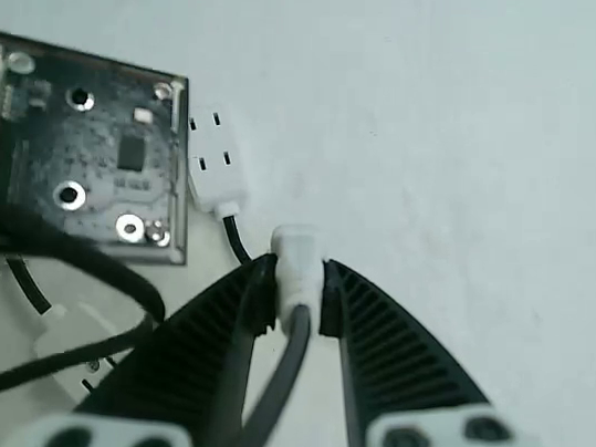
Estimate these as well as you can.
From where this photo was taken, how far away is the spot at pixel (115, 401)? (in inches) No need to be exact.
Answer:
About 3 in
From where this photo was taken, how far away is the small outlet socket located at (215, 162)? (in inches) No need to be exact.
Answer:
About 10 in
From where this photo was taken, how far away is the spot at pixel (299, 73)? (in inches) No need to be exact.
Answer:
About 11 in
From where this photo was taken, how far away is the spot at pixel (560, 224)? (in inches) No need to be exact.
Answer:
About 10 in
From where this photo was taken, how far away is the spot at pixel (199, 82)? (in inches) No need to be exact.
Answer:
About 11 in
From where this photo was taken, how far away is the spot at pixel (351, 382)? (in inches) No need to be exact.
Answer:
About 4 in
